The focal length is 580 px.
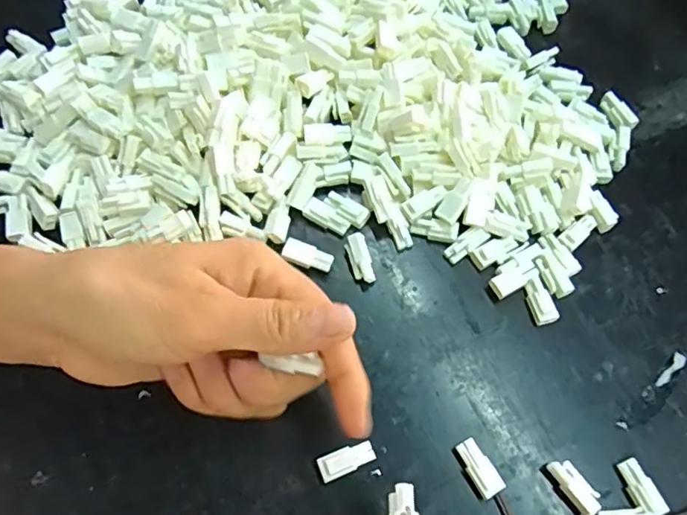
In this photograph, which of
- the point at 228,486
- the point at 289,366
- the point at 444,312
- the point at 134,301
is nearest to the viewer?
the point at 134,301

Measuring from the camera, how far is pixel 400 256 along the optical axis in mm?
303

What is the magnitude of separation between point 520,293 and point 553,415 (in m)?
0.062

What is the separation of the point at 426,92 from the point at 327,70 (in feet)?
0.186

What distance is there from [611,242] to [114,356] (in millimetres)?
251

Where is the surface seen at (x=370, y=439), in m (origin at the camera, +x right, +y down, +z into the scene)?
(0.012, 0.083, 0.263)

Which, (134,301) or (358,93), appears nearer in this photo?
(134,301)

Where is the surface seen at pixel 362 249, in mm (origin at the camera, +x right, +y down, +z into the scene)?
(10, -4, 292)

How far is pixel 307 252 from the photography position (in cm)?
29.2

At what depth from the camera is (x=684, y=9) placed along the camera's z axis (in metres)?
0.390

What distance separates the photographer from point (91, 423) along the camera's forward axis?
0.267 metres

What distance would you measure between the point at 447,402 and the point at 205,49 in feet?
0.746

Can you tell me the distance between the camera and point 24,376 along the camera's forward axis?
272 millimetres

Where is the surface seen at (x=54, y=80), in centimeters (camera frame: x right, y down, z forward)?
(-16.0, -9.8, 32.5)

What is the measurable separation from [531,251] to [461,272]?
3.7 centimetres

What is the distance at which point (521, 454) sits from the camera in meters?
0.264

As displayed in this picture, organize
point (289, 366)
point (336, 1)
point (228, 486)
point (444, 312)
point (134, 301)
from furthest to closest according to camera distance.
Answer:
1. point (336, 1)
2. point (444, 312)
3. point (228, 486)
4. point (289, 366)
5. point (134, 301)

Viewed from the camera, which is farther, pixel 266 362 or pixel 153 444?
pixel 153 444

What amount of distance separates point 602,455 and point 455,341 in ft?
0.275

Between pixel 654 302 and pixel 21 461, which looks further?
pixel 654 302

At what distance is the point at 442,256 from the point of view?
303mm

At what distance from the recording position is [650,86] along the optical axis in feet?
1.160

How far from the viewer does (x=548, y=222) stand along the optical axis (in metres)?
0.303
